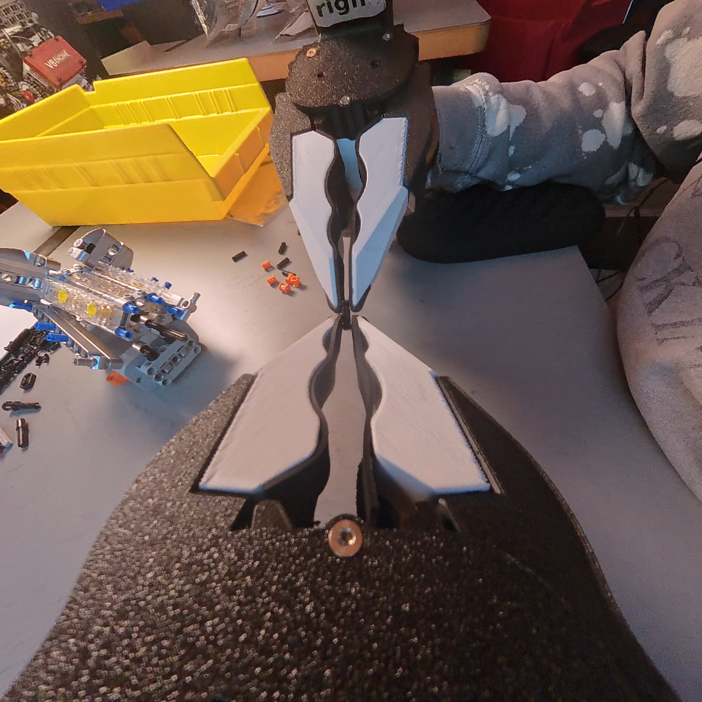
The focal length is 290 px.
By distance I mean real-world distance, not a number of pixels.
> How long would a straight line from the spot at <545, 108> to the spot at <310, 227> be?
23.3 centimeters
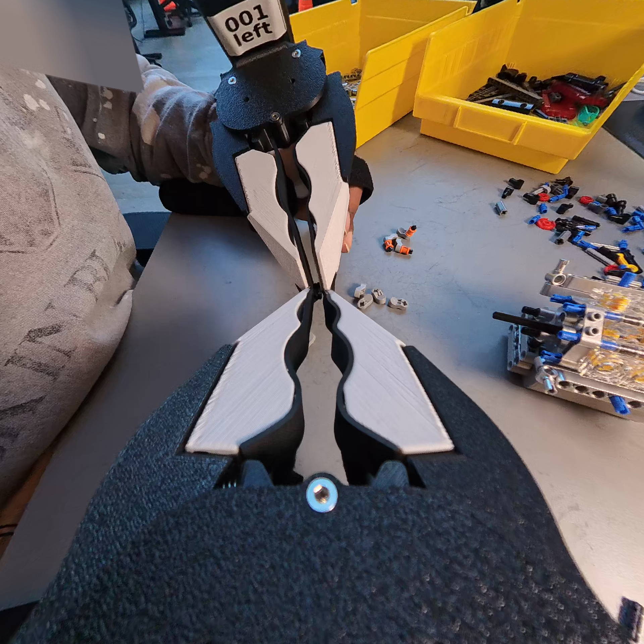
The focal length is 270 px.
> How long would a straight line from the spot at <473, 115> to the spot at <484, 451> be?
41.0 centimeters
